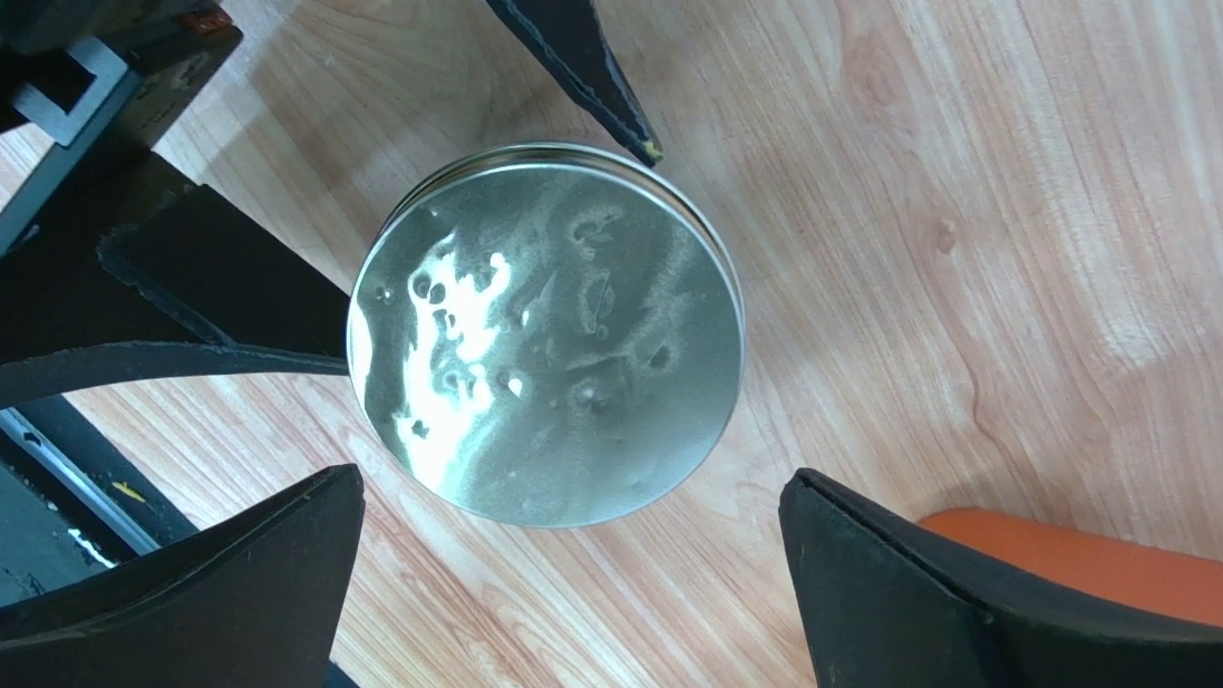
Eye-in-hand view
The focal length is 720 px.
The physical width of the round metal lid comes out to 7.8 cm.
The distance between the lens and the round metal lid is 14.2 cm.
